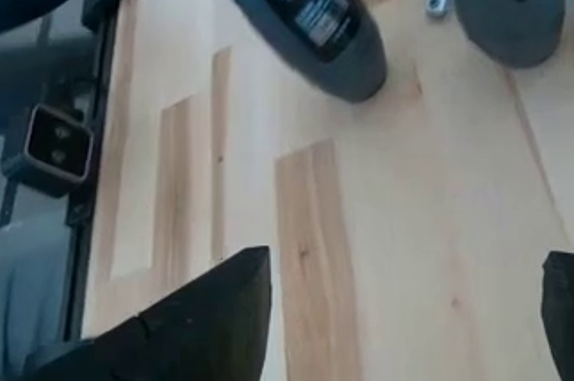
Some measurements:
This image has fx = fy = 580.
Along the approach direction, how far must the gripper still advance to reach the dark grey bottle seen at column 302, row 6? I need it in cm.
16.1 centimeters

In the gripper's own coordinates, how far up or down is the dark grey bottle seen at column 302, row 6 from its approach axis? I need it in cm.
up 3.4 centimeters

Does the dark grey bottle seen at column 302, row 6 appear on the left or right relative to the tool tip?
left

